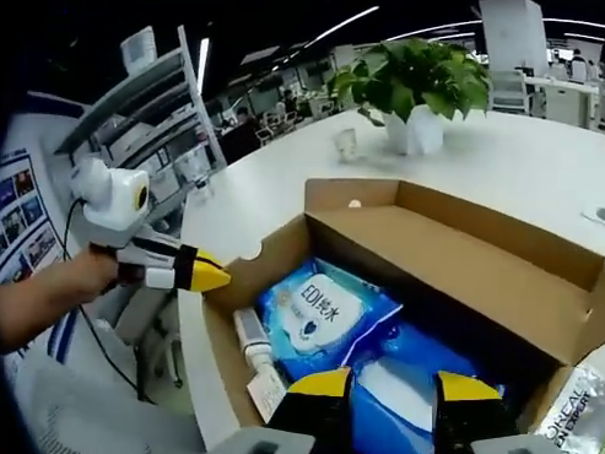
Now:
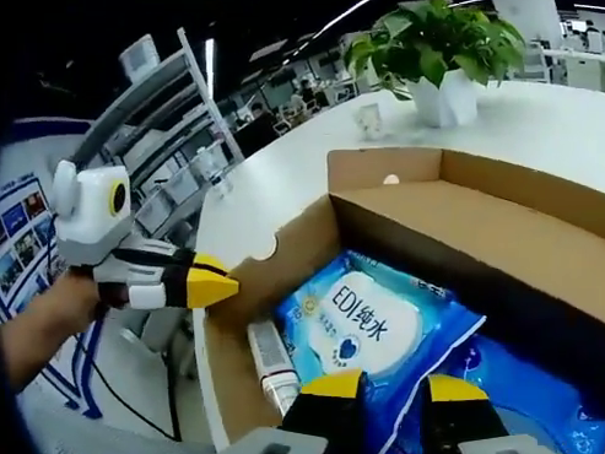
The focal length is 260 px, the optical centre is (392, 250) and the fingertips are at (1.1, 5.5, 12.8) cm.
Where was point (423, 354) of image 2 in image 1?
[358, 328]
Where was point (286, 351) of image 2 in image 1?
[264, 330]
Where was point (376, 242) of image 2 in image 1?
[337, 253]
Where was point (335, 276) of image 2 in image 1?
[305, 277]
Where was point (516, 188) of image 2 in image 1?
[455, 216]
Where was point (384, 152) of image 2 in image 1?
[351, 182]
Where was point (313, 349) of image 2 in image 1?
[285, 330]
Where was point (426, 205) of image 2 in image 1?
[380, 228]
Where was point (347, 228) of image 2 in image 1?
[316, 241]
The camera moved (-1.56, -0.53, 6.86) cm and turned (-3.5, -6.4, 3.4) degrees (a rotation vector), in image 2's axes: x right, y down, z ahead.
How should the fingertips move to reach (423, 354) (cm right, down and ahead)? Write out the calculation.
Same point in image 1: (358, 328)
Lens distortion: small
Without the rotation = (358, 328) rotated by (3.5, 6.4, -3.4) degrees = (392, 311)
Parallax in y = 311 - 354 = -43 px
Pixels from centre = 311 - 250 = 61 px
Depth = (focal length * move down - pixels from centre * move ahead) / parallax = (260 * (-0.53) - 61 * 6.86) / (-43) = (-137.8 - 418.46) / (-43) = -556.26 / (-43) = 12.9 cm
Right of the camera ≈ 1.6 cm
Down from the camera ≈ 5.5 cm
Offset = (right, down, depth) - fingertips = (1.6, 5.5, 12.9) - (1.1, 5.5, 12.8) = (0.5, 0.0, 0.1) cm
Between the fingers? yes
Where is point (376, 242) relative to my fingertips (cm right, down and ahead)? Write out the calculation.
Same point in image 1: (337, 253)
Lens distortion: small
Without the rotation = (337, 253) rotated by (3.5, 6.4, -3.4) degrees = (367, 240)
Parallax in x = 367 - 376 = -9 px, too small to triangulate
Estimated depth ≈ 19.8 cm
Right of the camera = (x - centre x) * depth / focal length = (376 - 392) * 19.8 / 260 = -1.2 cm
Down from the camera = (y - centre y) * depth / focal length = (242 - 250) * 19.8 / 260 = -0.6 cm
Offset = (right, down, depth) - fingertips = (-1.2, -0.6, 19.8) - (1.1, 5.5, 12.8) = (-2.3, -6.1, 7.0) cm
Between the fingers? no
